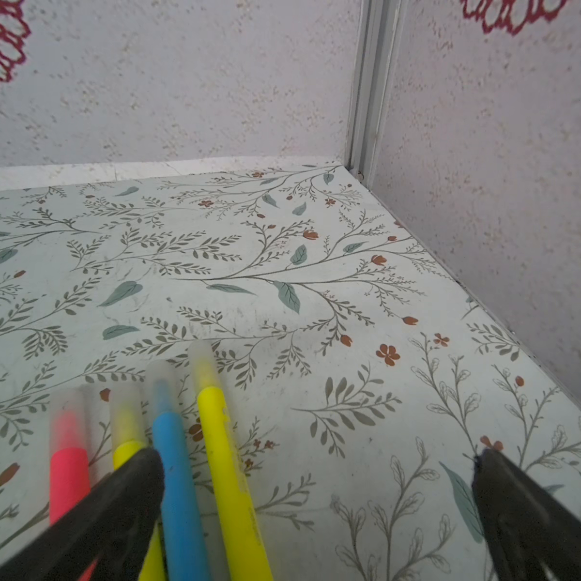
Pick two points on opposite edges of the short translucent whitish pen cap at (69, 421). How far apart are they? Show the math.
Actual size ≈ 1.9 cm
Endpoints: (50, 421), (85, 421)
Size in the image = 85 − 50 = 35 px
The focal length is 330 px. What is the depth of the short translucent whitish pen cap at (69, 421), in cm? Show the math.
Depth = focal length × actual size / size in the image = 330 × 1.9 / 35 = 17.9 cm
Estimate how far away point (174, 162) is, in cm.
43.9
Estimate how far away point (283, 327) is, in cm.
24.3
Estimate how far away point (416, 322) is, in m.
0.26
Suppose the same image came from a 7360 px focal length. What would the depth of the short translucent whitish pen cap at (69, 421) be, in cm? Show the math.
Depth = focal length × actual size / size in the image = 7360 × 1.9 / 35 = 399.5 cm
